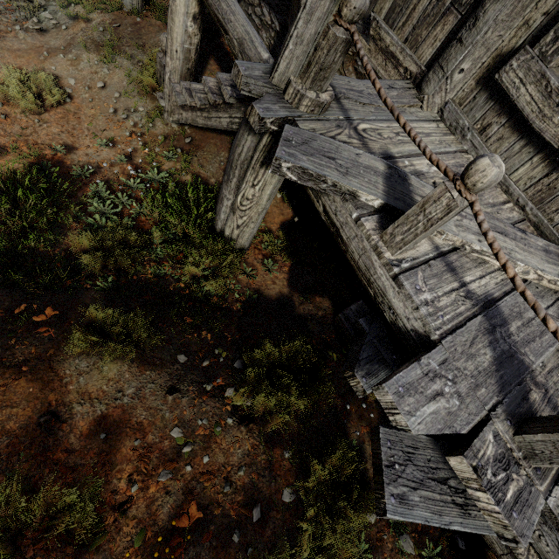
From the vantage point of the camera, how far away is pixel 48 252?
3.36 meters

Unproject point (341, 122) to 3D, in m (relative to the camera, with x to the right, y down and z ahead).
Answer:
(0.59, -1.48, 2.63)

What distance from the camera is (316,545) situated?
230 centimetres

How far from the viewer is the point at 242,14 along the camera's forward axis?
9.30 ft

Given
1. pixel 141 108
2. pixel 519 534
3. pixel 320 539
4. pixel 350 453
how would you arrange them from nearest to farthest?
pixel 519 534, pixel 320 539, pixel 350 453, pixel 141 108

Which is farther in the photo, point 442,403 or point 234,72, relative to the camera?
point 234,72

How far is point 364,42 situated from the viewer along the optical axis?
3975 mm

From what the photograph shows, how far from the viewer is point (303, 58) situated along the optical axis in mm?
2295

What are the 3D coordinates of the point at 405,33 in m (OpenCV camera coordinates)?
(1.62, -3.15, 3.58)

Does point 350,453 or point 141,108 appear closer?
point 350,453

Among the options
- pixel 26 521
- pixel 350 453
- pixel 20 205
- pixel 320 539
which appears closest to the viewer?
pixel 26 521

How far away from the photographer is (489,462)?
1620 millimetres

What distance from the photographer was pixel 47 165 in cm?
388

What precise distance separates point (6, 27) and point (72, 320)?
224 inches

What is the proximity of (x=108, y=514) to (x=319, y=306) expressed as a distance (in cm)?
333

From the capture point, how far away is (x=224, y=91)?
301 cm

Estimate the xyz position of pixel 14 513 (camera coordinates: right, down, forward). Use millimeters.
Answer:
(-1755, 1547, 1851)

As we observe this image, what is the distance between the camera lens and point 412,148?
2.92 metres

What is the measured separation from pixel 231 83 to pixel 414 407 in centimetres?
349

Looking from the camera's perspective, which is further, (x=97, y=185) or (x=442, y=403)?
(x=97, y=185)

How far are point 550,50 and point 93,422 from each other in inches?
210

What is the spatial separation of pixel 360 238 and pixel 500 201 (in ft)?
6.94

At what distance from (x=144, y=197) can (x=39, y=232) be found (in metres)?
1.40
